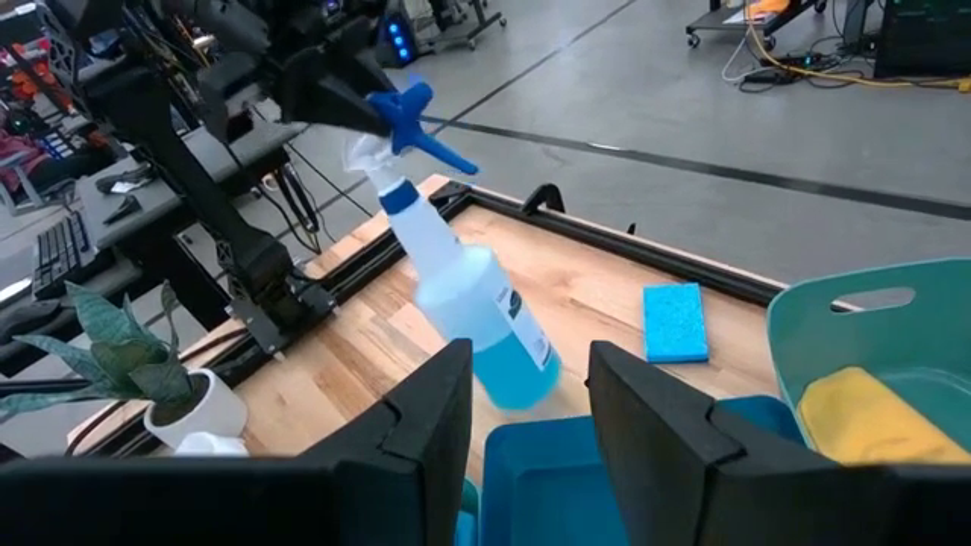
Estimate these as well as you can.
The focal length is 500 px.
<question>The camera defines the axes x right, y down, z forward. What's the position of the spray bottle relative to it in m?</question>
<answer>(-0.013, 0.023, 0.424)</answer>
